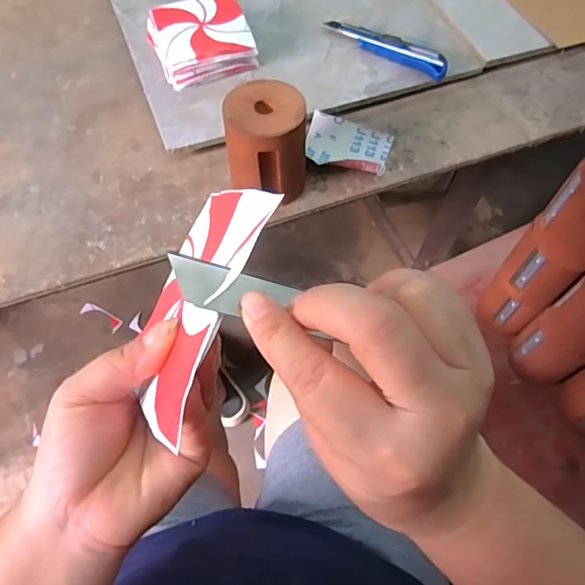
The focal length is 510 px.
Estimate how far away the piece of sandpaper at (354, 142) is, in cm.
56.1
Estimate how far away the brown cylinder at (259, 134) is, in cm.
50.5
